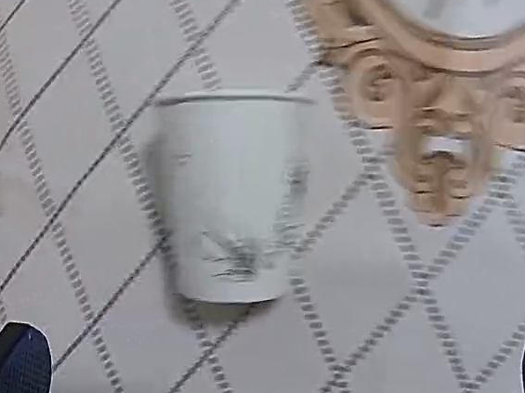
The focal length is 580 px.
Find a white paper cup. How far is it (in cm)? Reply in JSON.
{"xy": [234, 173], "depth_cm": 23.4}
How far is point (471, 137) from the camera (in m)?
0.28
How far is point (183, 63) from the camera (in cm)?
30.1
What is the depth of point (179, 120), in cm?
23.4
